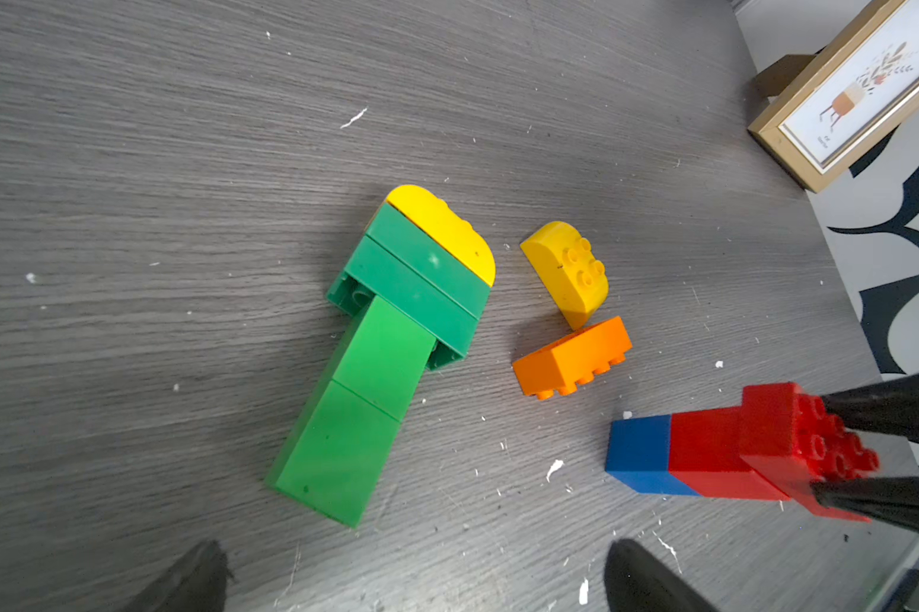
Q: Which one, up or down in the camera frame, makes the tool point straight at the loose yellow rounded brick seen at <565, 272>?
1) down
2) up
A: 2
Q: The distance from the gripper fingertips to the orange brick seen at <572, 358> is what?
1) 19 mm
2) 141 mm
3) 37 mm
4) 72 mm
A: 2
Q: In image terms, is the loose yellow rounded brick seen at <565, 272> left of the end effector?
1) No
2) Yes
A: 1
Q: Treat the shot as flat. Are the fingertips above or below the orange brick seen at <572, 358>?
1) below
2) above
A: 1
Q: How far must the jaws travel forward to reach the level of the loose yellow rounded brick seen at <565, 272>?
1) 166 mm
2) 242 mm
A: 1
